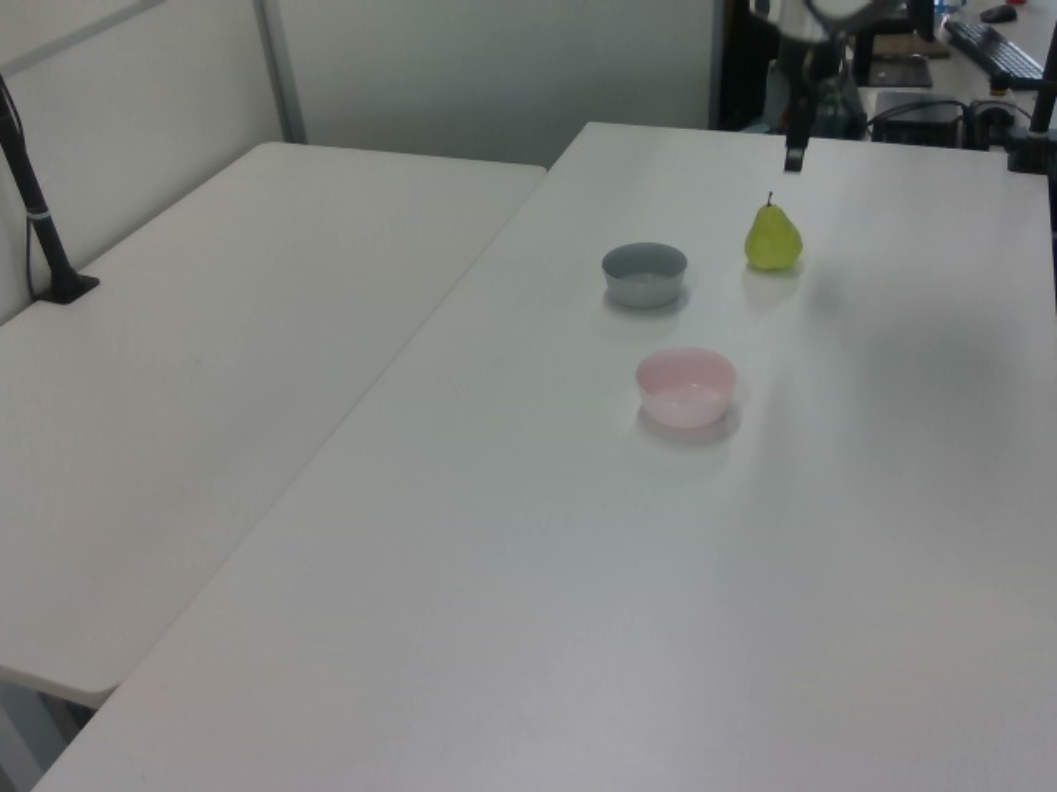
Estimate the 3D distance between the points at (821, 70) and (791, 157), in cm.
10.9
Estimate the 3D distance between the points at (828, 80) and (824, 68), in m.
0.018
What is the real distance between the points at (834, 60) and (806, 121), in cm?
7.8
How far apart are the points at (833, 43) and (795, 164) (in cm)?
14.7
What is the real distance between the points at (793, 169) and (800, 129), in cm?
6.5
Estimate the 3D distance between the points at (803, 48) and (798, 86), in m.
0.046
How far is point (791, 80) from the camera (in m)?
1.217
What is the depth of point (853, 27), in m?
1.045
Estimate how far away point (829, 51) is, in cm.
118.9
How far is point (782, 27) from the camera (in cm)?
118.7
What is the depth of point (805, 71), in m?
1.203
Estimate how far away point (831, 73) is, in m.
1.210
